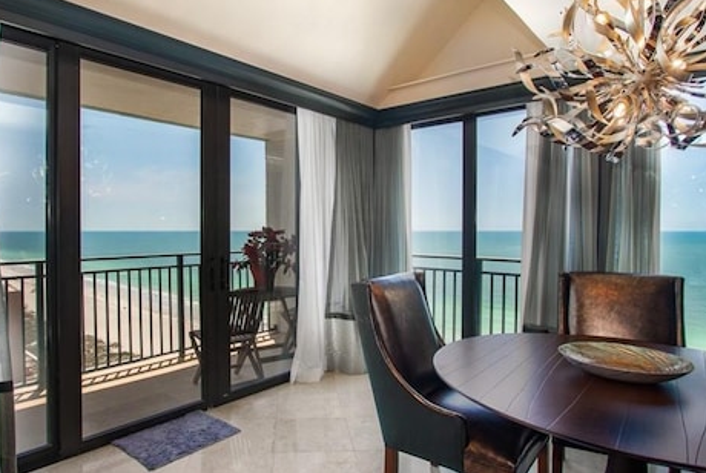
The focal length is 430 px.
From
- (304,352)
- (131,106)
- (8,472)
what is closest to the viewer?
(8,472)

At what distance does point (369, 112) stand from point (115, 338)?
2992 millimetres

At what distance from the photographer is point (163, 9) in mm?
2386

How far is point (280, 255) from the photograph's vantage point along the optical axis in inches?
141

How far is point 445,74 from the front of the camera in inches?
148

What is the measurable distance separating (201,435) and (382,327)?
58.8 inches

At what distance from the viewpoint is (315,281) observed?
12.2ft

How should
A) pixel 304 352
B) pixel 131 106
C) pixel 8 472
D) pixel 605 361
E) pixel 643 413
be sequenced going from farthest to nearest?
pixel 304 352
pixel 131 106
pixel 8 472
pixel 605 361
pixel 643 413

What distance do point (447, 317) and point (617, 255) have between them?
1.87 metres

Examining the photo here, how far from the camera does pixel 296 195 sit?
3.65 metres

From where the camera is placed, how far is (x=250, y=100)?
3307mm

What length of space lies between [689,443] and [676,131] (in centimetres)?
131

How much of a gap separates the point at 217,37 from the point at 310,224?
163 centimetres

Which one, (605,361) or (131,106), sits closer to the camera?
(605,361)

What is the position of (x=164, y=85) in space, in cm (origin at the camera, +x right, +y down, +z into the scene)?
(-128, -103, 278)

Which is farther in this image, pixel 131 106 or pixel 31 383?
pixel 131 106

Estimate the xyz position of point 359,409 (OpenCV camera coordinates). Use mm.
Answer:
(39, 1254, 3128)

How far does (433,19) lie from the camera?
3407 mm

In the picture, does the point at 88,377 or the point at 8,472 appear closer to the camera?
the point at 8,472

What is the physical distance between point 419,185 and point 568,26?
2.45m

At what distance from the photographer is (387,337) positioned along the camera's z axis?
6.74ft

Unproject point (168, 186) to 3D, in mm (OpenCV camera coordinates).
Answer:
(-1287, -347, 2859)

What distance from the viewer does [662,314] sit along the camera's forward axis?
92.6 inches
